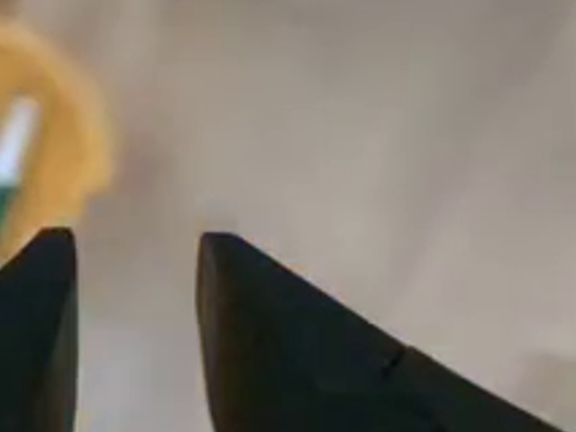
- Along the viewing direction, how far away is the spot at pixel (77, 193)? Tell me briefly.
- The spot at pixel (77, 193) sits about 9.1 inches away.
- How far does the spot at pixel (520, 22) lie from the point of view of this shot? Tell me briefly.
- Close to 11.9 inches.
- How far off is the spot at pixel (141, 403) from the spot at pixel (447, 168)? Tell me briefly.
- Just about 5.1 inches.
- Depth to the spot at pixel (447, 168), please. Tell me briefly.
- I'd estimate 12.2 inches.
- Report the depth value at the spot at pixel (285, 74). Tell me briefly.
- Depth: 11.5 inches.
